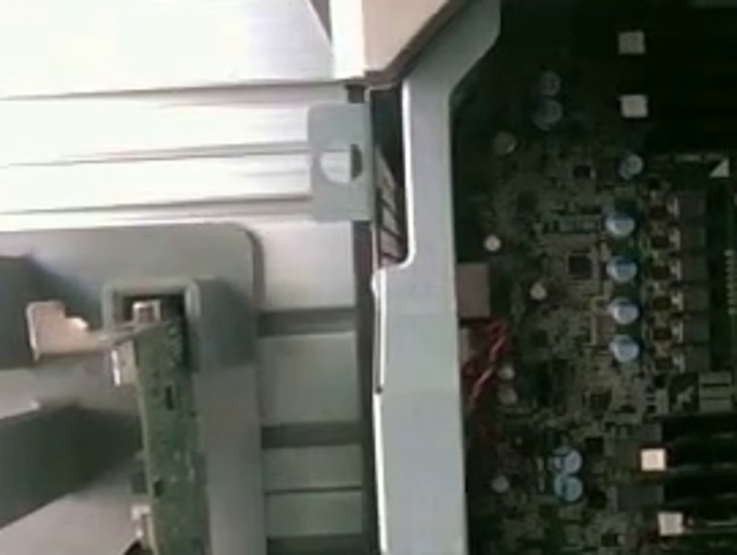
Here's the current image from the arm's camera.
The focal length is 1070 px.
Input: From the camera, how far is the spot at pixel x=615, y=251?
(1) 14in
(2) 22in
Output: 1
Input: The spot at pixel x=730, y=414 is how far from the camera?
(1) 14in
(2) 62in
(3) 132in
(4) 29in
Output: 1
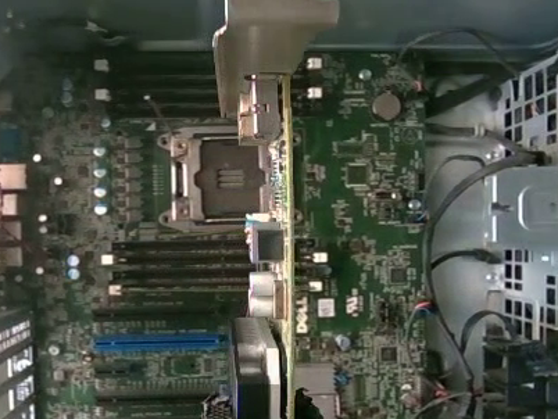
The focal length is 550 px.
Input: From the camera, how far is the spot at pixel x=429, y=408?
(1) 7in
(2) 16in
(3) 3in
Output: 2
Input: The spot at pixel x=68, y=393 is how far from the camera?
(1) 7in
(2) 4in
(3) 15in
Output: 3
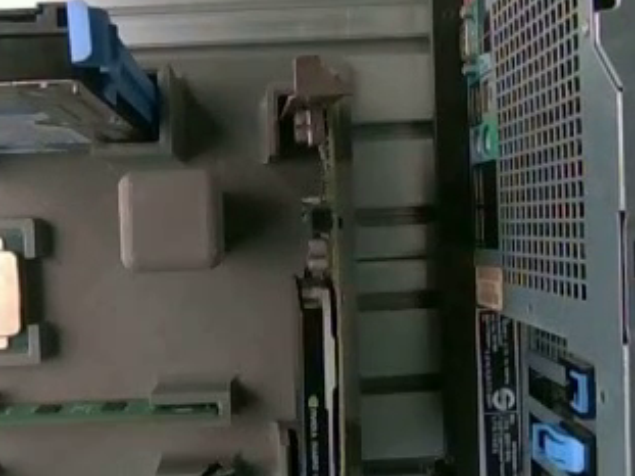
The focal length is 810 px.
Input: From the camera, how far is the spot at pixel x=182, y=331?
(1) 28in
(2) 15in
Output: 2
Input: The spot at pixel x=595, y=97 is how far from the camera?
(1) 14in
(2) 9in
Output: 2
